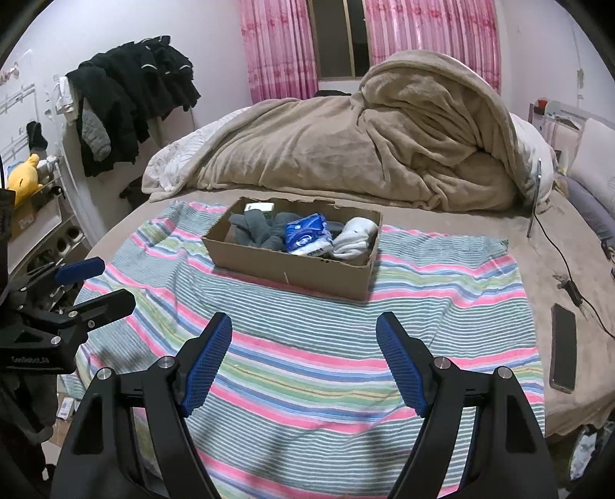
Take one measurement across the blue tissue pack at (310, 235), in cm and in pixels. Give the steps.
Actual span ≈ 5.9 cm
Edges: (285, 245), (328, 230)
Apparent span = √((328 - 285)² + (245 - 230)²) = 46 px
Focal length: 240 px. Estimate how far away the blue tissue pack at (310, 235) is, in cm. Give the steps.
Distance from the camera = focal length × actual span / apparent span = 240 × 5.9 / 46 = 30.8 cm
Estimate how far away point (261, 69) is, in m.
2.299
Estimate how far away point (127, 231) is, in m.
0.588
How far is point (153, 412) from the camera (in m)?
0.048
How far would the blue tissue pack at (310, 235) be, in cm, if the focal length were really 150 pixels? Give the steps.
Distance from the camera = focal length × actual span / apparent span = 150 × 5.9 / 46 = 19.2 cm
